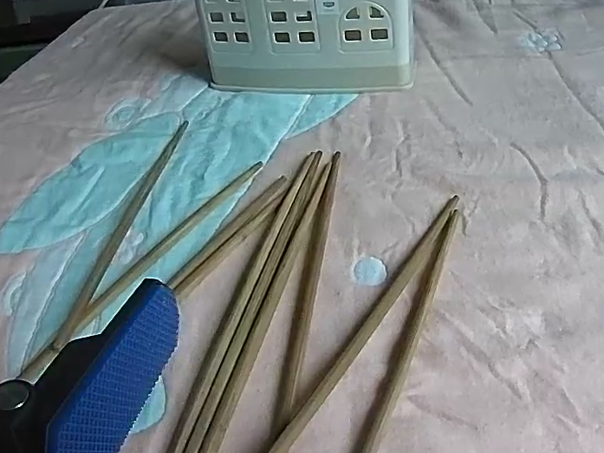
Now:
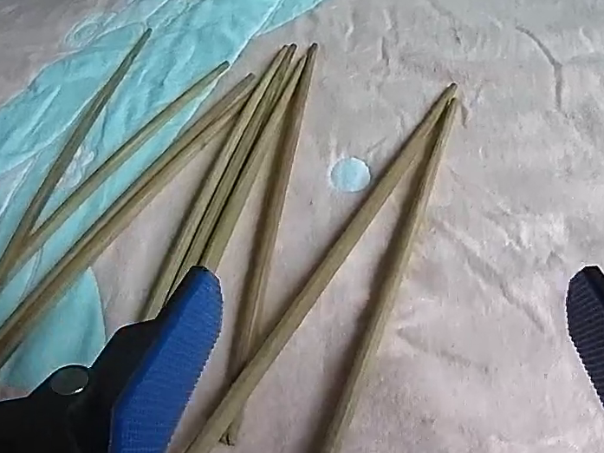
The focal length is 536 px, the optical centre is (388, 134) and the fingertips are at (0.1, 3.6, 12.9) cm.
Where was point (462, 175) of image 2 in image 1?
[460, 276]
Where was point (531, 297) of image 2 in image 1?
[512, 373]
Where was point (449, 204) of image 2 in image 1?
[449, 299]
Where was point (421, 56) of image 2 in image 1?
[428, 169]
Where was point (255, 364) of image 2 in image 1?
[296, 421]
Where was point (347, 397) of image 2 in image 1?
[369, 446]
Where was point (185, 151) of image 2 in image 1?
[229, 242]
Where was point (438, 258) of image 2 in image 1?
[440, 341]
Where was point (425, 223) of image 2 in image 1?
[431, 314]
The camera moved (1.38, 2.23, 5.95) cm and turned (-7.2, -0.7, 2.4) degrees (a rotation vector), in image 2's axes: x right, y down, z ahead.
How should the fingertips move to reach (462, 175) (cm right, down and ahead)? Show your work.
Same point in image 1: (460, 276)
Lens distortion: too large to triangulate
Depth by eye ~ 24.5 cm
Right of the camera = (x - centre x) * depth / focal length = (462 - 388) * 24.5 / 536 = 3.4 cm
Down from the camera = (y - centre y) * depth / focal length = (175 - 134) * 24.5 / 536 = 1.9 cm
Offset = (right, down, depth) - fingertips = (3.4, 1.9, 24.5) - (0.1, 3.6, 12.9) = (3.3, -1.7, 11.6) cm
Between the fingers? no
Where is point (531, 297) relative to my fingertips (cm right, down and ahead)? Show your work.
Same point in image 1: (512, 373)
Lens distortion: too large to triangulate
Depth by eye ~ 19.4 cm
Right of the camera ~ 5.5 cm
Down from the camera ~ 6.2 cm
Offset = (right, down, depth) - fingertips = (5.5, 6.2, 19.4) - (0.1, 3.6, 12.9) = (5.4, 2.6, 6.5) cm
Between the fingers? no
